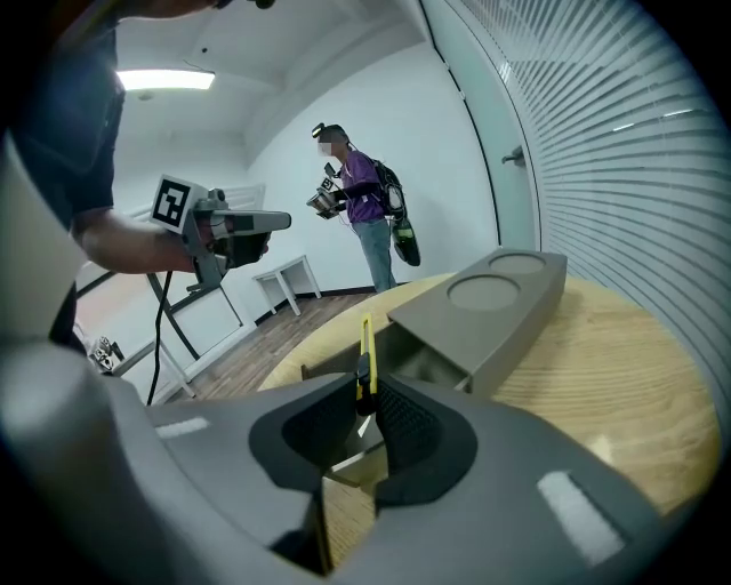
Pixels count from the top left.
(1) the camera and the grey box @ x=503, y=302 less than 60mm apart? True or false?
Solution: false
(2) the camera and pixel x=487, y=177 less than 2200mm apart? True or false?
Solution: true
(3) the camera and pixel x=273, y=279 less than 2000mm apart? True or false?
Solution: false
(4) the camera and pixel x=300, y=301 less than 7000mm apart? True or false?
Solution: true
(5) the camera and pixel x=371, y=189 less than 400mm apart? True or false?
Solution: false
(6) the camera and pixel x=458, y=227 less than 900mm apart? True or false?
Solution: false
